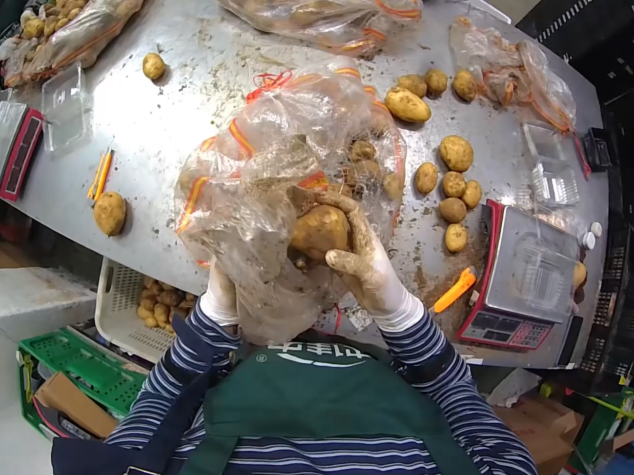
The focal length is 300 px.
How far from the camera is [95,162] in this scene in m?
0.606

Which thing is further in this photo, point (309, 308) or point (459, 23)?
point (459, 23)

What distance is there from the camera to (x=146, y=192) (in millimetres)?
619

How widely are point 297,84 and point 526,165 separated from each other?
26.32 inches

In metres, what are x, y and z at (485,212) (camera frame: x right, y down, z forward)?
(0.423, -0.053, 0.662)

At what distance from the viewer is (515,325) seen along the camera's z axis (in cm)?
58.8

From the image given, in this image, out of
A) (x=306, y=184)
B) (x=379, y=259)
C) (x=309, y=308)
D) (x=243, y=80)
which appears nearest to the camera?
(x=306, y=184)

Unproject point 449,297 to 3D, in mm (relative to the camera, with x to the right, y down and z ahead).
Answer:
(301, 138, 626)

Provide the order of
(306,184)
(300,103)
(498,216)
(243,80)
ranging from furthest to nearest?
(243,80) > (498,216) > (300,103) > (306,184)

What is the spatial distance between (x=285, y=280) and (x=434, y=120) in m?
0.594

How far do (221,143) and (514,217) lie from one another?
655 millimetres

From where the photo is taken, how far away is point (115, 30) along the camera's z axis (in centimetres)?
58.4

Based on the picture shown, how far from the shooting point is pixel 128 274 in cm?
98.8

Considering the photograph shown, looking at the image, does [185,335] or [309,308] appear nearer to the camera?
[185,335]

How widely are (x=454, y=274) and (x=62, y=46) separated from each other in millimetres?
1226

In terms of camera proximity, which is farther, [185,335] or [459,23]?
[459,23]

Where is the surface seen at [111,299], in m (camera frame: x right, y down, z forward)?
(-0.753, 0.248, 0.907)

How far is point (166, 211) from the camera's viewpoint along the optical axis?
612 mm

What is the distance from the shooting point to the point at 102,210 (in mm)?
537

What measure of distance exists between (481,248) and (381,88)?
464 mm

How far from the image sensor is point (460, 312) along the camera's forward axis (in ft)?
2.137

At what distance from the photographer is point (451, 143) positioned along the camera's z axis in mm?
611

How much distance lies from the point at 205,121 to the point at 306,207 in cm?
49.1
